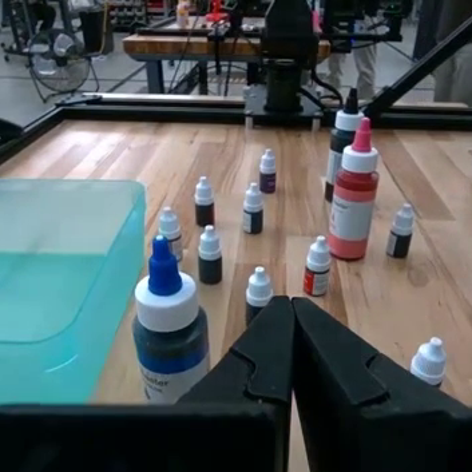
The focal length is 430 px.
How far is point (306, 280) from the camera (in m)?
0.341
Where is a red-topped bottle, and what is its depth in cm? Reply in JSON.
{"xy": [356, 181], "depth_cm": 34.5}
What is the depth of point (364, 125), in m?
0.341
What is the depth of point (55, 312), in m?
0.322
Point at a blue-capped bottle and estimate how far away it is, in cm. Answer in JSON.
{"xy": [169, 326], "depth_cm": 18.4}
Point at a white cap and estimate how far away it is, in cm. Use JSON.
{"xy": [431, 359], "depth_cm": 23.4}
